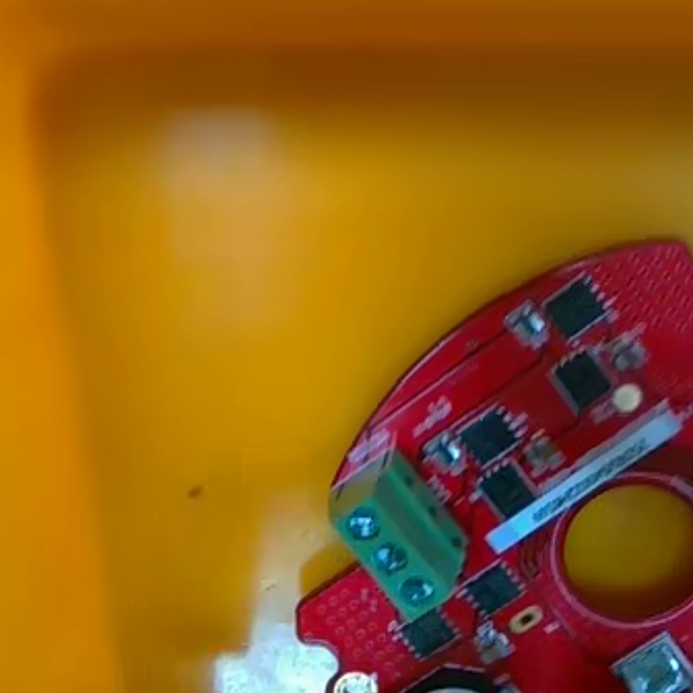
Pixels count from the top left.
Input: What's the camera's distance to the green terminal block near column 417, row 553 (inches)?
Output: 3.6
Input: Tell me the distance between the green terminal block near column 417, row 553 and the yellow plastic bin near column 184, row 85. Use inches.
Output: 2.3
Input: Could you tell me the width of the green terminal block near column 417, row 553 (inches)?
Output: 0.7
